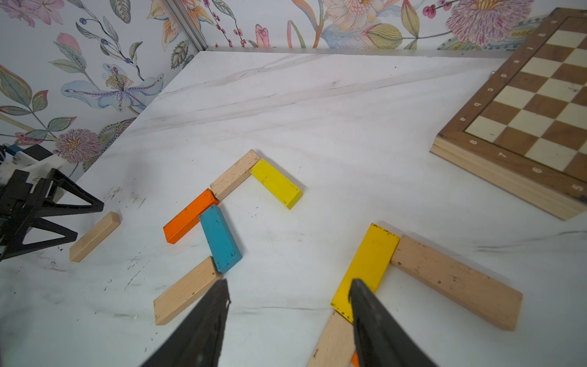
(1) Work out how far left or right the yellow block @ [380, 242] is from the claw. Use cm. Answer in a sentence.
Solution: The left/right gap between the gripper fingers and the yellow block @ [380, 242] measures 9.5 centimeters to the right.
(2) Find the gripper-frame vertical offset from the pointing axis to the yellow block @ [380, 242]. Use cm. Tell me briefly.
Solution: The gripper should go 6.4 centimeters down.
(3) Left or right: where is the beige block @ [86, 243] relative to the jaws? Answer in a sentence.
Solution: Relative to my fingers, the beige block @ [86, 243] is on my left.
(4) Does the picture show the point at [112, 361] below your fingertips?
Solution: Yes.
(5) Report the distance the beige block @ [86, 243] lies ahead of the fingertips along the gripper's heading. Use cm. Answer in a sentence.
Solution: Along where the gripper points, the separation between its tips and the beige block @ [86, 243] is 20.4 centimeters.
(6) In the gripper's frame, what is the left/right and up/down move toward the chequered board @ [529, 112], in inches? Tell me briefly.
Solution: Go 9.8 inches to the right and 1.9 inches up.
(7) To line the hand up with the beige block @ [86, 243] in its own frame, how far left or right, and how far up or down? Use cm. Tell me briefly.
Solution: Move 35.0 centimeters to the left and 17.0 centimeters down.
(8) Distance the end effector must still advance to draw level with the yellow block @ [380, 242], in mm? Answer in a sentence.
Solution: The remaining forward travel before the fingers are even with the yellow block @ [380, 242] is 99 millimeters.
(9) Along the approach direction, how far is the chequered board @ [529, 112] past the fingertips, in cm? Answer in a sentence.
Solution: Moving straight along its axis, the tool tip reaches the level of the chequered board @ [529, 112] after 15.6 centimeters.
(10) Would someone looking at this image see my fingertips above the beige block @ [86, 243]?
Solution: No.
